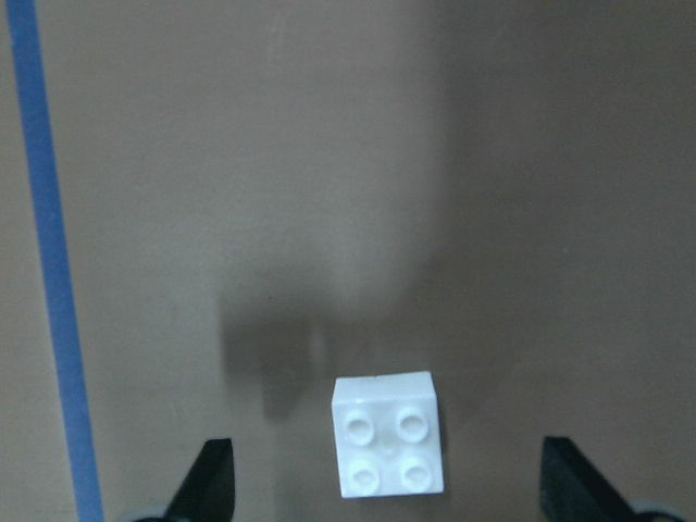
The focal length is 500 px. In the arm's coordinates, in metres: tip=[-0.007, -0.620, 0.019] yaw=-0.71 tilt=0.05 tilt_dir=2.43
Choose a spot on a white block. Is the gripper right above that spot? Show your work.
White block: at (385, 413)
Where the gripper would land: (389, 443)
Gap right in the picture: about -0.002 m
Gap up in the picture: about 0.010 m
Picture right, in the arm's axes = (cos(yaw), sin(yaw)) = (cos(-0.71), sin(-0.71)) = (0.758, -0.652)
Picture up, in the arm's axes = (-sin(yaw), cos(yaw)) = (0.652, 0.758)
Move = gap right * picture right + gap up * picture up = -0.002 * (0.758, -0.652) + 0.010 * (0.652, 0.758) = (0.005, 0.009) m
Goal = tip + move = (-0.007, -0.620) + (0.005, 0.009) = (-0.002, -0.611) m
Length of the move = sqrt(0.005^2 + 0.009^2) = 0.010 m
Lined up (within 0.02 m)? 0.010 < 0.02, so yes
